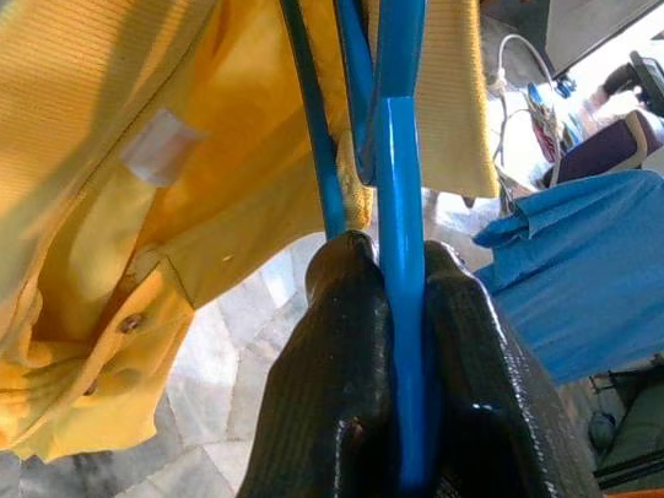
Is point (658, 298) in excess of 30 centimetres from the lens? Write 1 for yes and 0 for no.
1

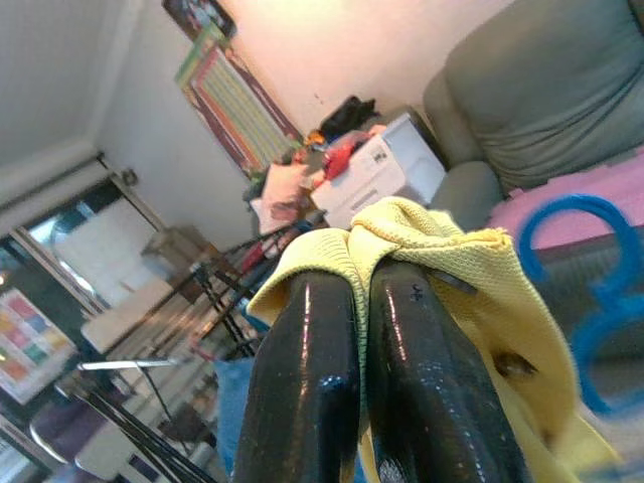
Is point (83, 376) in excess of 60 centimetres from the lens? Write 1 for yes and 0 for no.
1

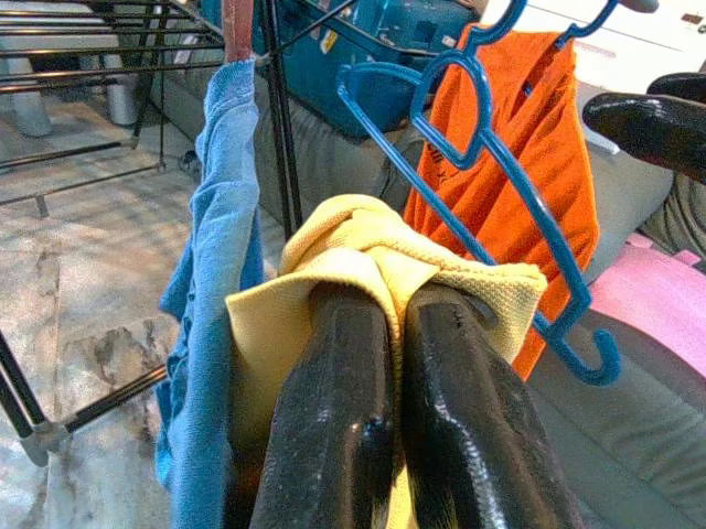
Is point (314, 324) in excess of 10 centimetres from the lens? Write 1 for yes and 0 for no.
0

